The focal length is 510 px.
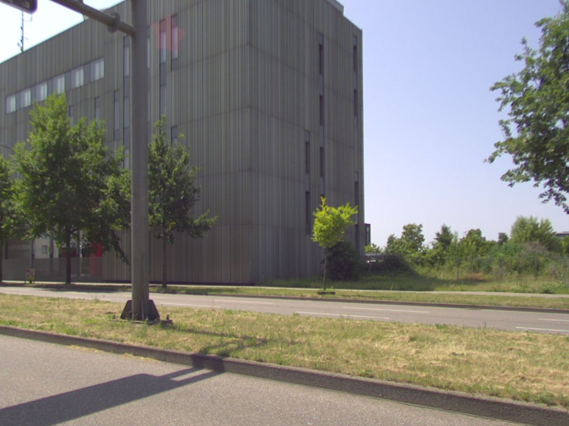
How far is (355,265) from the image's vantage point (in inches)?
1408

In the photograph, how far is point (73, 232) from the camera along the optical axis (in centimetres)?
3544

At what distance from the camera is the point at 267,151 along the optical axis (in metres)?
37.0

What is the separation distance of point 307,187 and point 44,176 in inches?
768

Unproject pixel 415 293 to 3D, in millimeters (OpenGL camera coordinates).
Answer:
(6111, -3719, -24272)

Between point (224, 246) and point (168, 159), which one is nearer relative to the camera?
point (168, 159)

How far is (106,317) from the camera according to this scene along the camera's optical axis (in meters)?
10.7

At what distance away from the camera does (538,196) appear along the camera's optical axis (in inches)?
755

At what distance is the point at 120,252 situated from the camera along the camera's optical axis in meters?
36.5

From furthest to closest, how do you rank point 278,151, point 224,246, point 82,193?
point 278,151
point 224,246
point 82,193

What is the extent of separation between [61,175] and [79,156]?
14.4 ft

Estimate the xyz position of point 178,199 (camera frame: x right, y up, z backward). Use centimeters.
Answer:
(-625, 76, -2961)

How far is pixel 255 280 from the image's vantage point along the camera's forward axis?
34628mm

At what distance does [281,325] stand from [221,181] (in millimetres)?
27506

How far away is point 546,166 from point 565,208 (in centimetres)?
257

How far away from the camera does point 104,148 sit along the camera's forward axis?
128 ft

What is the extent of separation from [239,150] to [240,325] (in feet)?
89.4

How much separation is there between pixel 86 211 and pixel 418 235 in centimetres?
3635

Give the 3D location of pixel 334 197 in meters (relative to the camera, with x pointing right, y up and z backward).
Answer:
(4.25, 1.25, -44.74)

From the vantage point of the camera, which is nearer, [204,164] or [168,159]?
[168,159]

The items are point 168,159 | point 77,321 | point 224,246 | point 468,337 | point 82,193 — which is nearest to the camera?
point 468,337

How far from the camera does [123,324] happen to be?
29.5ft

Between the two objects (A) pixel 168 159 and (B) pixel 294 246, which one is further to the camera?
(B) pixel 294 246
